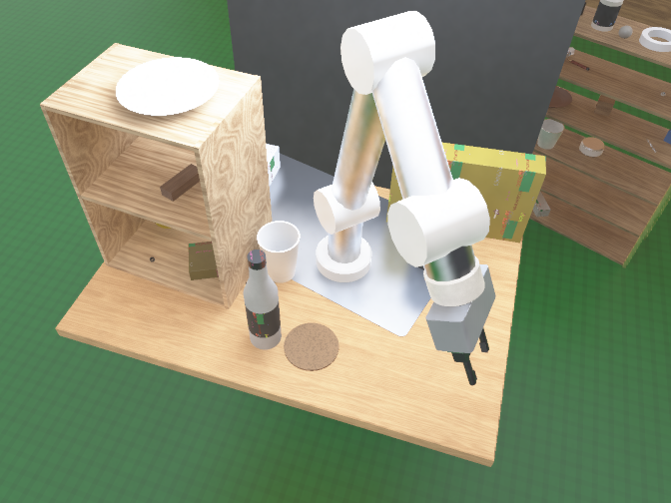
<question>What is the depth separation between the plate at 167,86 and the cup at 278,242, the farther of the two, in cm? Round it. Say it as you would aloud.</question>
<answer>twenty-five centimetres</answer>
<question>The surface at 74,181 and the block at 180,183: distance, in cm? Round it. Say it as you would aloud.</question>
<answer>nineteen centimetres</answer>
<question>Please tell me the depth of the block at 180,183 as seen from the camera. Give it in cm. Round it. Say it as you would aloud.</question>
<answer>one hundred seven centimetres</answer>
